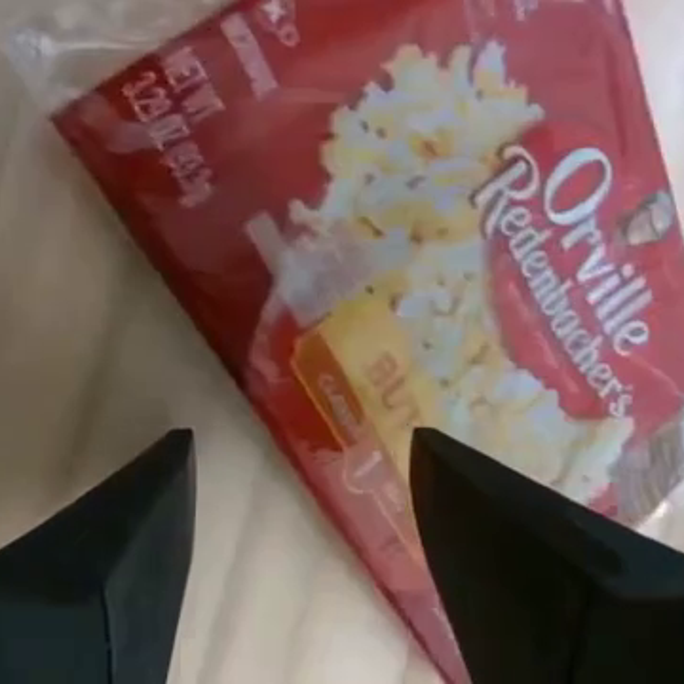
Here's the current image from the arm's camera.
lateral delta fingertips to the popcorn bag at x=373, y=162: Right: 0.4 in.
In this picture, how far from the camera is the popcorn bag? 4.1 in.
